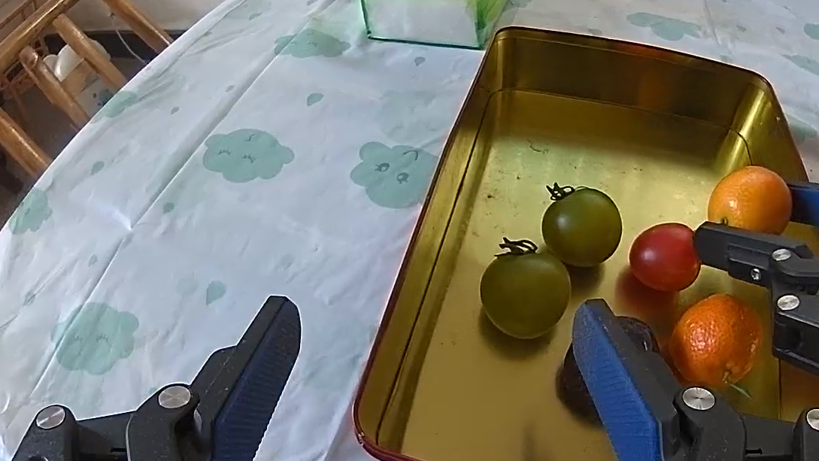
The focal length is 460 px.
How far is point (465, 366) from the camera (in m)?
0.183
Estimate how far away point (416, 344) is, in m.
0.189
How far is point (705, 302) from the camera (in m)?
0.160
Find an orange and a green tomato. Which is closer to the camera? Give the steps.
Orange: at (752, 198), depth ≈ 15.7 cm
Green tomato: at (580, 226), depth ≈ 19.3 cm
Depths: 15.7 < 19.3
Answer: orange
